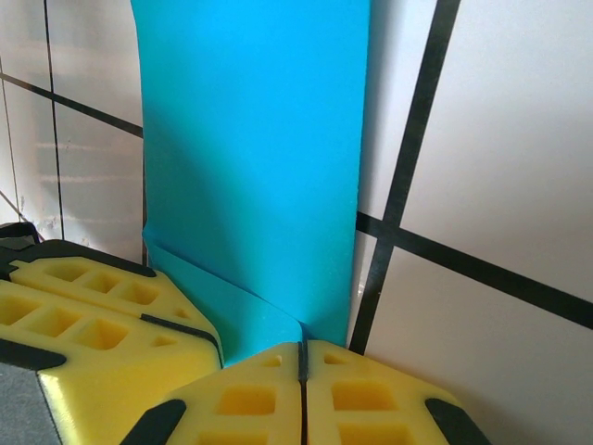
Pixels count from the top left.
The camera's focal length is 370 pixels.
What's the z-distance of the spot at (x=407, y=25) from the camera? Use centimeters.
6.5 centimeters
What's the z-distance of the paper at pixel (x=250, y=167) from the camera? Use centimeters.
9.7 centimeters
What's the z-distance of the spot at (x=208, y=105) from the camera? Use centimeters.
10.4 centimeters
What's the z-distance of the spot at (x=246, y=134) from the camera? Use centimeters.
9.6 centimeters
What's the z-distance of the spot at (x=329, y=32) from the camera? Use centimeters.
7.4 centimeters
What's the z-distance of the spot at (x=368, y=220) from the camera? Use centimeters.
7.7 centimeters
